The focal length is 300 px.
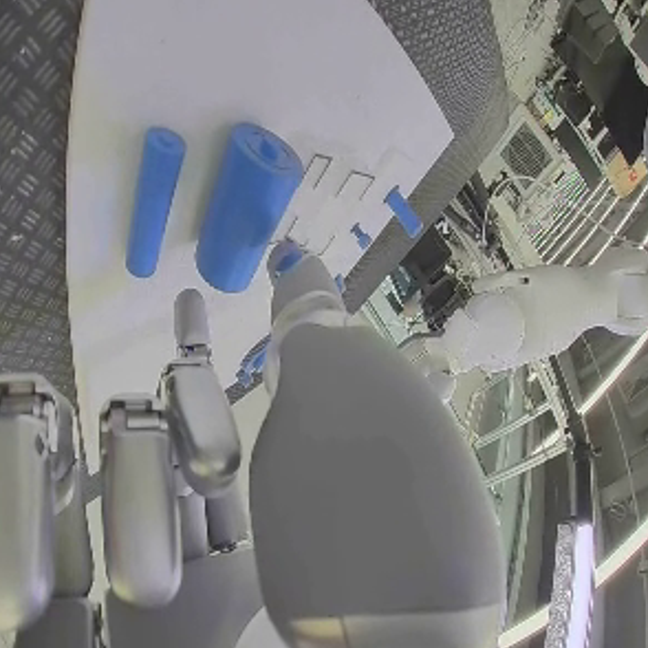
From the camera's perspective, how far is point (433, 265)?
6.302 ft

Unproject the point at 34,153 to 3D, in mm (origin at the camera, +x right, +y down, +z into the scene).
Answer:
(-84, -47, 57)

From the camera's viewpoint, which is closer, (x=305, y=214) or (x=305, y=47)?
(x=305, y=47)

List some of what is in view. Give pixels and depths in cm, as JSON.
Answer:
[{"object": "cylinder", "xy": [247, 206], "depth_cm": 11.5}, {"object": "rod", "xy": [153, 197], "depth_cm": 9.2}]

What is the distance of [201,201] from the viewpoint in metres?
0.129

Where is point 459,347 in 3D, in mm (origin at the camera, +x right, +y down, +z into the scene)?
(217, 25, 456)

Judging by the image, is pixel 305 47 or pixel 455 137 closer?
pixel 305 47

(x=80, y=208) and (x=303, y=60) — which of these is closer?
(x=80, y=208)

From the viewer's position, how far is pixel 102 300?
11.9 centimetres

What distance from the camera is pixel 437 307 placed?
6.306 ft

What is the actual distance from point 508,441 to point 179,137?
2782 mm

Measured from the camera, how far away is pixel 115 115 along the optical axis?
7.2 centimetres

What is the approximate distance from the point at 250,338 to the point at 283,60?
270 mm

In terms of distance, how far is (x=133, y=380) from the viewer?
0.606ft

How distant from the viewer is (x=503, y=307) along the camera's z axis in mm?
425

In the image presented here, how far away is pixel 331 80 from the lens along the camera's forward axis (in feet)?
0.441

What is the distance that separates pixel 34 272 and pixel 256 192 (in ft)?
0.309

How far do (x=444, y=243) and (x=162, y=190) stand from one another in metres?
2.029
